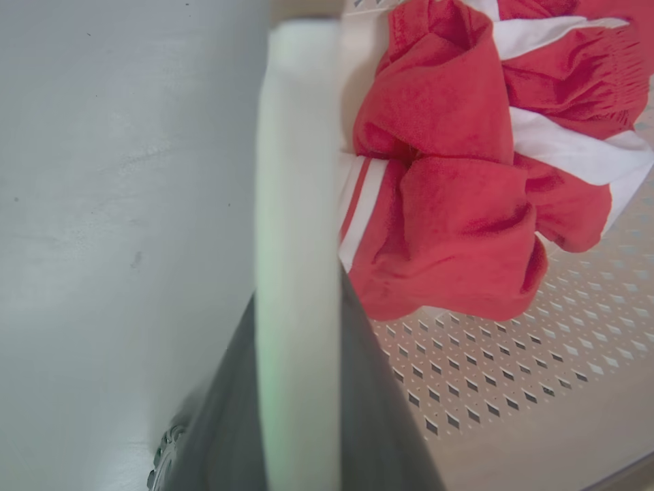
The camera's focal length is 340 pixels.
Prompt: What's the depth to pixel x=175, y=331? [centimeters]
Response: 27.0 centimeters

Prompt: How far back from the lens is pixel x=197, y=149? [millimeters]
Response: 214 millimeters

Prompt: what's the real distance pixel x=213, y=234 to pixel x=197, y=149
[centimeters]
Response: 6.3 centimeters

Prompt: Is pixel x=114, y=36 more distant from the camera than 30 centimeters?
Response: No

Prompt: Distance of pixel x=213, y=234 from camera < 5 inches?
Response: No

